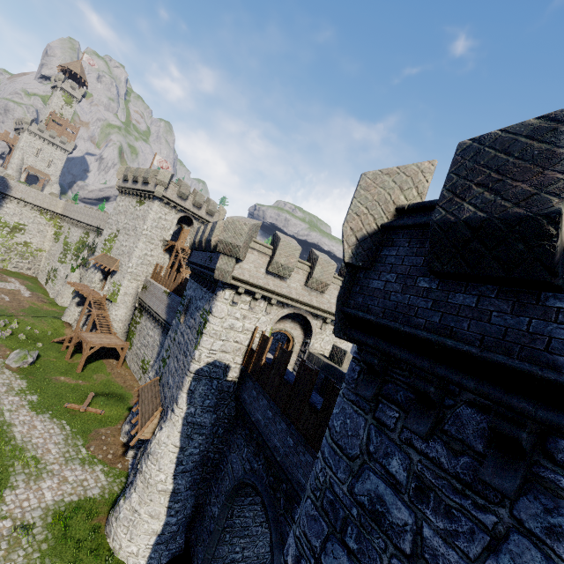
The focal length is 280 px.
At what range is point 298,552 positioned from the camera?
198 inches

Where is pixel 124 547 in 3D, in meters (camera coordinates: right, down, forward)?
(-7.45, 12.58, 13.35)

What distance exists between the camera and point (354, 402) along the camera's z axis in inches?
200

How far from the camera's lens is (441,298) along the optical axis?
384cm

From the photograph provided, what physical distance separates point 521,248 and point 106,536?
20.5 meters

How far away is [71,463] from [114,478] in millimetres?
2775

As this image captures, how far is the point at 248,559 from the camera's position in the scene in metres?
14.3

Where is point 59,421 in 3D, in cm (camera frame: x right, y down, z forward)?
(-1632, 1025, 2069)

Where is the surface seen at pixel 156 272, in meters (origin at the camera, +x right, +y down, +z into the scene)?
(-16.57, -1.22, 37.22)

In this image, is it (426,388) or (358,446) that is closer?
(426,388)

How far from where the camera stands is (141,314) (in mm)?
34875

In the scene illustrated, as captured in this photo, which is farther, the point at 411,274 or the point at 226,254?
the point at 226,254

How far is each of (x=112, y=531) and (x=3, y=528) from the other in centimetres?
457

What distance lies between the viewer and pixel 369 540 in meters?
4.05

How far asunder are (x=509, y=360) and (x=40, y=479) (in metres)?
22.8

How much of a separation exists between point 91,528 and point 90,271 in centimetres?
3294

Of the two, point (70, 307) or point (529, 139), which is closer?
point (529, 139)

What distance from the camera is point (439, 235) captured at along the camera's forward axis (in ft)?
12.0

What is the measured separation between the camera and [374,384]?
4699 mm

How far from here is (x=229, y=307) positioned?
1483 cm

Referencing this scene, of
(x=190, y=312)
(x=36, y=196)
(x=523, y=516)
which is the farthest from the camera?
(x=36, y=196)

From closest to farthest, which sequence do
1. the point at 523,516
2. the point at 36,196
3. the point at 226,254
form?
the point at 523,516 → the point at 226,254 → the point at 36,196

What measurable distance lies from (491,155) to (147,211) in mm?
37856
